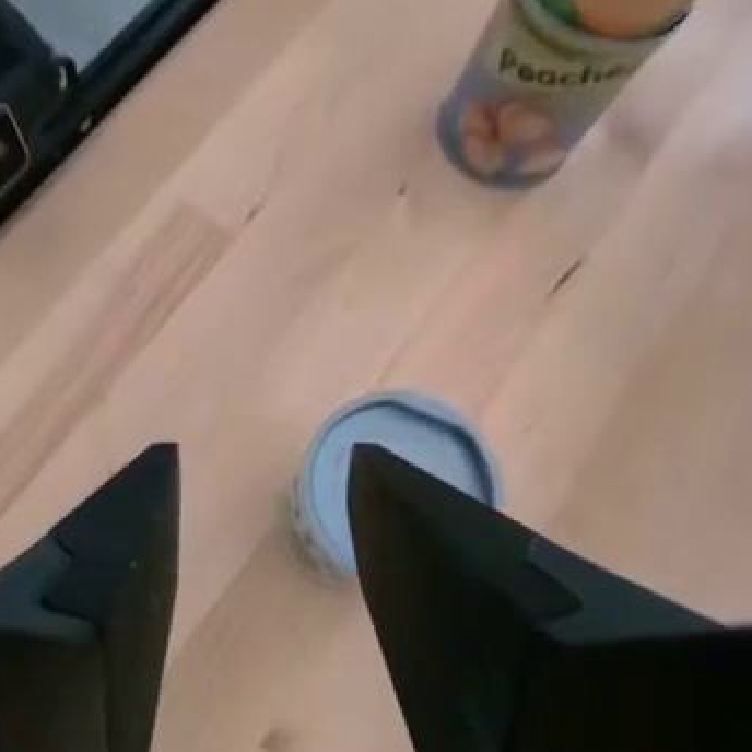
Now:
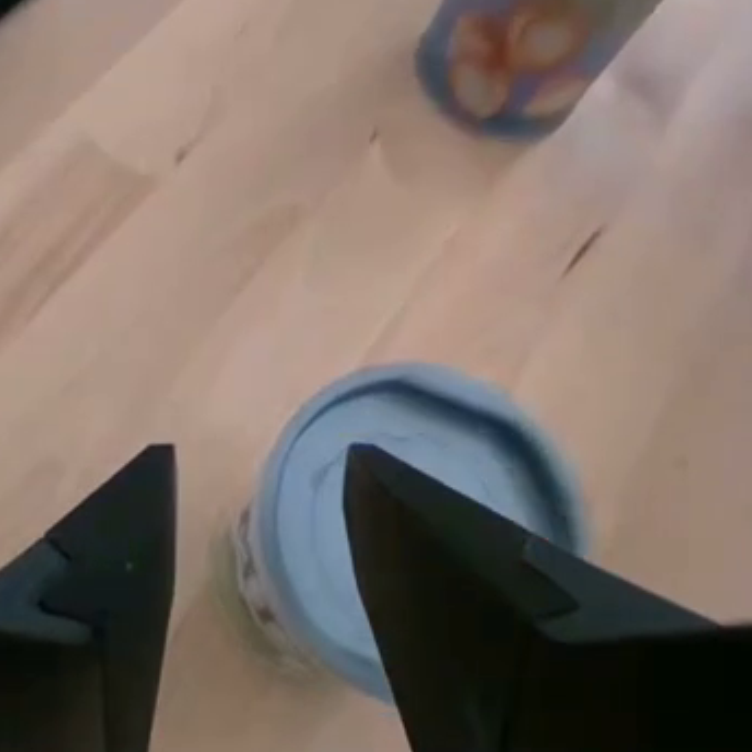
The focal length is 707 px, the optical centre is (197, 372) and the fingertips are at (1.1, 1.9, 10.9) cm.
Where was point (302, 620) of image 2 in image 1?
[331, 545]
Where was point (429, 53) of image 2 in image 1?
[446, 122]
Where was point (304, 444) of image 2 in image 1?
[330, 443]
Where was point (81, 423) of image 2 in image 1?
[185, 416]
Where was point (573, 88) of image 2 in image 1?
[557, 153]
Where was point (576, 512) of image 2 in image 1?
[495, 494]
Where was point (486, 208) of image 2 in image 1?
[489, 244]
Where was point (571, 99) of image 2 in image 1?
[557, 160]
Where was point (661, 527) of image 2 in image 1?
[605, 499]
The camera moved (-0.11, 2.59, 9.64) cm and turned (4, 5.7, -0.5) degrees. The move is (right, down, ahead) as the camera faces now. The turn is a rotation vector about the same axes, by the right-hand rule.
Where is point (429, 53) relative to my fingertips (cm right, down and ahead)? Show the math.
Same point in image 1: (446, 122)
Lens distortion: small
Without the rotation = (446, 122) rotated by (-4, -5.7, 0.5) degrees = (367, 184)
Disparity in y = 184 - 53 = 131 px
Pixels from centre = 184 - 372 = -188 px
Depth = (focal length * move down - pixels from centre * move ahead) / disparity = (707 * 2.59 - (-188) * 9.64) / 131 = (1831.13 - (-1812.32)) / 131 = 3643.45 / 131 = 27.8 cm
Right of the camera ~ 9.2 cm
Down from the camera ~ -12.7 cm
Offset = (right, down, depth) - fingertips = (9.2, -12.7, 27.8) - (1.1, 1.9, 10.9) = (8.1, -14.6, 16.9) cm
Between the fingers? no
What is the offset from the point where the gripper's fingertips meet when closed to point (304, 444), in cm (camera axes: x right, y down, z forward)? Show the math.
Same point in image 1: (330, 443)
Lens distortion: small
Without the rotation = (330, 443) rotated by (-4, -5.7, 0.5) degrees = (258, 493)
Disparity in y = 493 - 444 = 49 px
Pixels from centre = 493 - 372 = 121 px
Depth = (focal length * move down - pixels from centre * move ahead) / disparity = (707 * 2.59 - 121 * 9.64) / 49 = (1831.13 - 1166.44) / 49 = 664.69 / 49 = 13.6 cm
Right of the camera = (x - centre x) * depth / focal length = (304 - 197) * 13.6 / 707 = 2.1 cm
Down from the camera = (y - centre y) * depth / focal length = (444 - 372) * 13.6 / 707 = 1.4 cm
Offset = (right, down, depth) - fingertips = (2.1, 1.4, 13.6) - (1.1, 1.9, 10.9) = (1.0, -0.5, 2.7) cm
Between the fingers? no
